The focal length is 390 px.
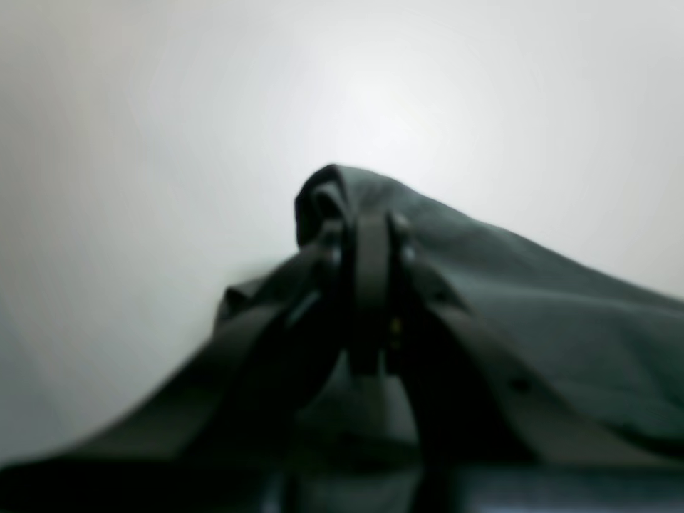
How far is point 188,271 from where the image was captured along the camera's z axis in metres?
0.179

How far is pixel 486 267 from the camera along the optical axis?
19.6 cm

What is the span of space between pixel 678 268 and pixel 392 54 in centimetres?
21.1

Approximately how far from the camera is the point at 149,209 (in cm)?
18.1

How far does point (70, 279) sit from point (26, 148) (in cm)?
6.3

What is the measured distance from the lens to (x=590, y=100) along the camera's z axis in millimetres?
229

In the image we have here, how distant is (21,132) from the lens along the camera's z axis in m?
0.179

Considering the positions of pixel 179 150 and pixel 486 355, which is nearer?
pixel 486 355

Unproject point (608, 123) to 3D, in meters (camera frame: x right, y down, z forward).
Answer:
(0.162, -0.081, 0.228)

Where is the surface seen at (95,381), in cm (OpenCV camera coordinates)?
(-10.3, 5.2, 16.5)

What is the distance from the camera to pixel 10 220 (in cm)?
17.1

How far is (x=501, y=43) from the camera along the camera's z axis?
8.93 inches

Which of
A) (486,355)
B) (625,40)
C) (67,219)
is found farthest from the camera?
(625,40)

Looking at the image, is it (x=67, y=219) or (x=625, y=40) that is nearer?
(x=67, y=219)

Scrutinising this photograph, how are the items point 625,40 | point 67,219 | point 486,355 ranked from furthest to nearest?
point 625,40 → point 67,219 → point 486,355

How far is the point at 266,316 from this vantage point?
0.079 meters

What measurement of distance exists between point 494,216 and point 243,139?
0.448ft

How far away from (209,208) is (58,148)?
71mm

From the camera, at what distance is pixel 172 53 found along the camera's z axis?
0.196 m

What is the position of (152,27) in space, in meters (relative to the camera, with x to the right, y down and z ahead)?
(-0.095, -0.114, 0.197)

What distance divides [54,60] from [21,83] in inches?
0.71

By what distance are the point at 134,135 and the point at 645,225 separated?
28.4 centimetres

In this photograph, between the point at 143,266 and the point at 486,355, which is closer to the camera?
the point at 486,355
